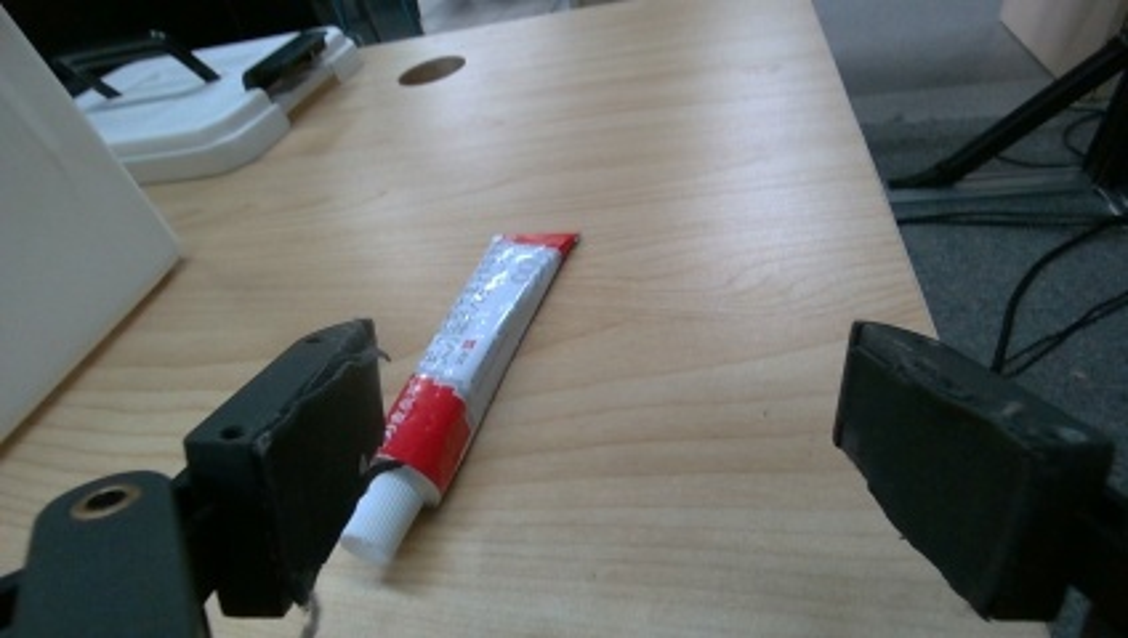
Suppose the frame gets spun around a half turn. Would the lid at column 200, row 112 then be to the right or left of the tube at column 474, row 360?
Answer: right
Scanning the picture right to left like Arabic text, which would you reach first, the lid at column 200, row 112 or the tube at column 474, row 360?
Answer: the tube
